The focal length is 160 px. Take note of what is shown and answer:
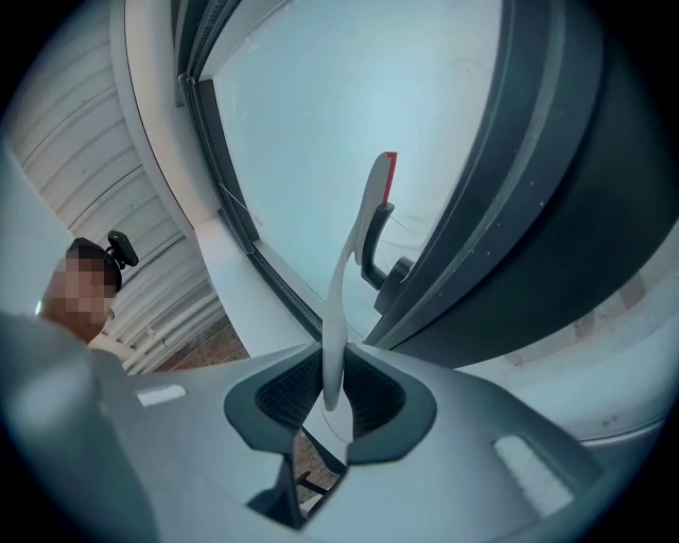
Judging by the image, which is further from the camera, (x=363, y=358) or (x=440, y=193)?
(x=440, y=193)

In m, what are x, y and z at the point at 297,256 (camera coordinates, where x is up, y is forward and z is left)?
(0.031, 0.515, 0.141)

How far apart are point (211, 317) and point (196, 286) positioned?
1.338 ft

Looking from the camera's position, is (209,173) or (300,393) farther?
(209,173)

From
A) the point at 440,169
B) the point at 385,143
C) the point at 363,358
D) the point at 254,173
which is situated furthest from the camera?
the point at 254,173

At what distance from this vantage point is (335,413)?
1.434 ft

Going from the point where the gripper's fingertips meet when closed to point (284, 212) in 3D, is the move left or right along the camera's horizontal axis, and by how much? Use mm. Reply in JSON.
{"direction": "left", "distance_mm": 139}

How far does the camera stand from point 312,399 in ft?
0.287

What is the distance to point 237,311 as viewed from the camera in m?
0.644

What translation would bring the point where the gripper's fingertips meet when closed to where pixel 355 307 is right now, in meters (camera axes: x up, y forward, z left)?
(-0.052, 0.290, -0.046)

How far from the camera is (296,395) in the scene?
0.234 ft

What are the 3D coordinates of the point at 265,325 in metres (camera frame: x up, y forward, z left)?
(-0.252, 0.619, 0.317)

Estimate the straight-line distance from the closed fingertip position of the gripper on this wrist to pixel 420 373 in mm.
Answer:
64

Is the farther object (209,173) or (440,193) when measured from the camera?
(209,173)

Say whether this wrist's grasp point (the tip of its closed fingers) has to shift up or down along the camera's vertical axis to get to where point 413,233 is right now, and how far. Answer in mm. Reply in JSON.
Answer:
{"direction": "up", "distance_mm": 87}

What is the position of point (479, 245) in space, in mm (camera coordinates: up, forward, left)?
(10, 63, -66)

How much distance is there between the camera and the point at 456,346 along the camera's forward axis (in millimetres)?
124

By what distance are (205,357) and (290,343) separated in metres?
1.658

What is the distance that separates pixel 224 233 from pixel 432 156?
1.255 m

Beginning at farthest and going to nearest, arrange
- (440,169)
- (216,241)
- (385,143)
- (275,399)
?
1. (216,241)
2. (385,143)
3. (440,169)
4. (275,399)

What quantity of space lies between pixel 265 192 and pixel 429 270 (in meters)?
0.471

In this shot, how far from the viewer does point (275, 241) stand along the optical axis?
0.628 m

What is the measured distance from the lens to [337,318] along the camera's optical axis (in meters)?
0.106

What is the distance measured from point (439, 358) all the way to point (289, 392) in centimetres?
15.9

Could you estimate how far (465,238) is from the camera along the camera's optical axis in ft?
0.242

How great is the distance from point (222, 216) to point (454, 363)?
5.067 feet

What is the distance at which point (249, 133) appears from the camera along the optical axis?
0.292 m
